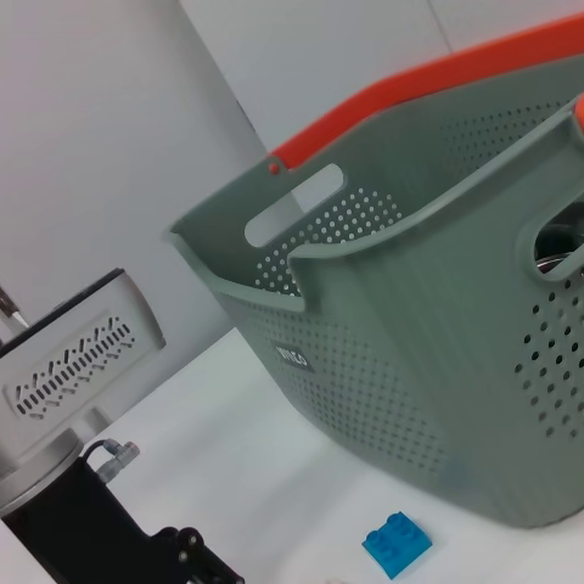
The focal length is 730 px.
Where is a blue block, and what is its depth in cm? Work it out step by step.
Pixel: (396, 543)
Opposite edges: (376, 560), (418, 524)
Size in pixels = sqrt((418 - 376)^2 + (560 - 524)^2) = 55 px
Actual size: about 3.1 cm
Depth = focal length * actual size / size in pixels = 730 * 3.1 / 55 = 41.1 cm
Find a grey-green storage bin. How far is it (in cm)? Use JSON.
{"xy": [420, 354], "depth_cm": 34.8}
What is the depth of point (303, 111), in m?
0.809
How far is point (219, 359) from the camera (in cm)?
83.4
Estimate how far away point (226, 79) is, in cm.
88.4
